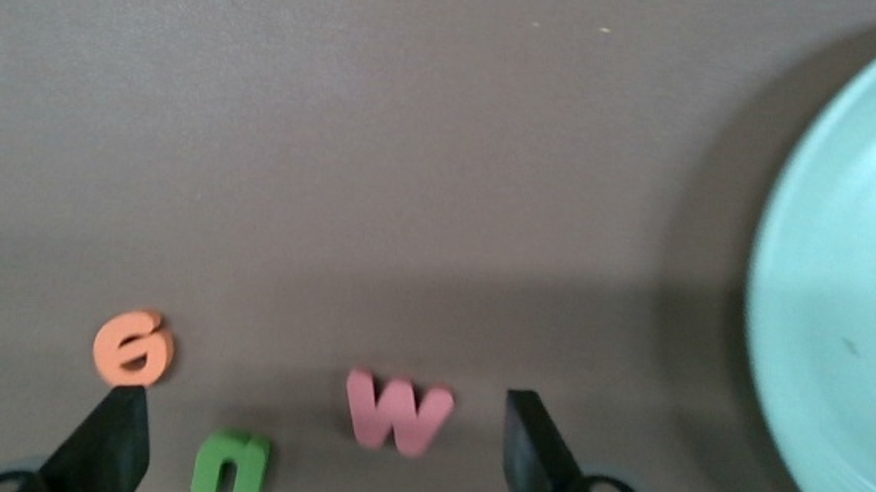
i need the depth for the blue plate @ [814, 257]
I need it in inches. No need to be exact. Digits only.
Answer:
8
Does the blue plate appear on the left or right relative to the tool tip?
Answer:
right
you need to point at the blue plate - up or down in your camera picture?
Answer:
up
